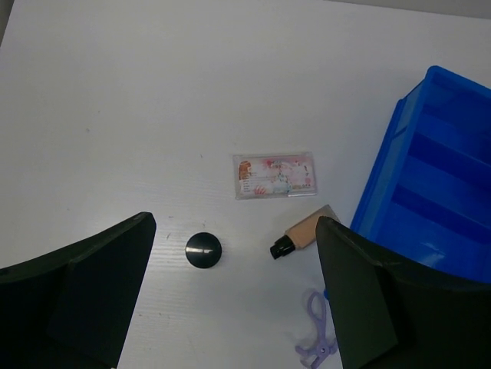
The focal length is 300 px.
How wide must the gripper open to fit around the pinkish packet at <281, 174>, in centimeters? The pinkish packet at <281, 174>: about 6.1 cm.
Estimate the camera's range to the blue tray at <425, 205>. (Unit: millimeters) I'd estimate 407 mm.
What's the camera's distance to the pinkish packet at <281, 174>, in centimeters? The pinkish packet at <281, 174> sits about 43.7 cm away.
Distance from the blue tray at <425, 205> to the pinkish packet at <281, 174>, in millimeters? ~199 mm
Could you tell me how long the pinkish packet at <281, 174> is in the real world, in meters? 0.114 m.
